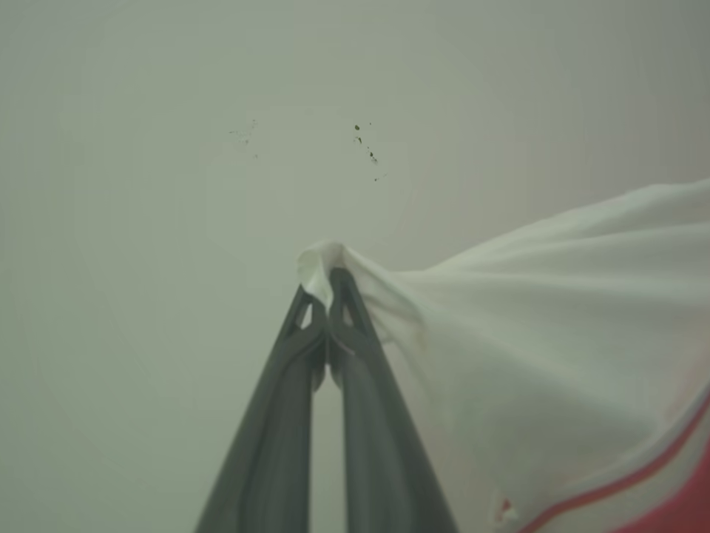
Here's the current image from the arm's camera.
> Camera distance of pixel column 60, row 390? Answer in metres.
Estimated at 0.301 m.
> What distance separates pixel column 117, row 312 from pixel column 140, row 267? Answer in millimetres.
Roughly 42 mm in a straight line.
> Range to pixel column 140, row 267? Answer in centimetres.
30.1 cm from the camera.
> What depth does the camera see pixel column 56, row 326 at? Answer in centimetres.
The camera is 30.1 cm from pixel column 56, row 326.
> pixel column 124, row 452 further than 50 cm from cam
Nope
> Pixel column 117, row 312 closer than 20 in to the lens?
Yep
